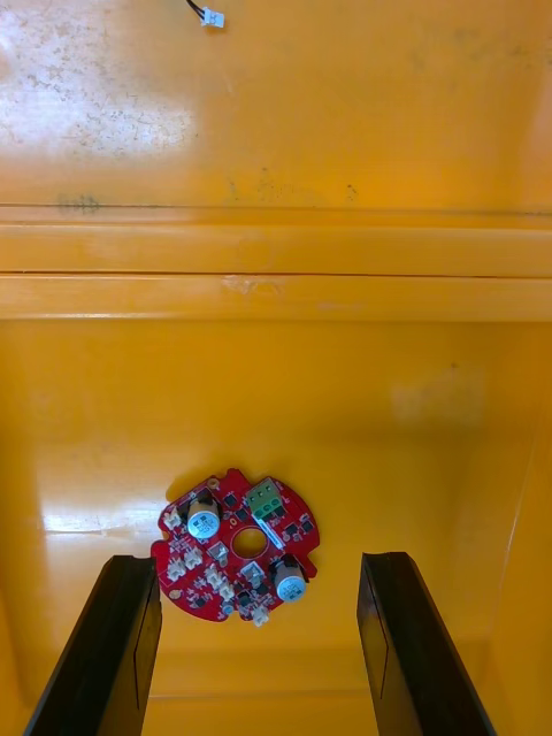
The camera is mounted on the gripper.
The circuit board is roughly 9.2cm across.
The distance from the camera to the circuit board is 24.7cm.
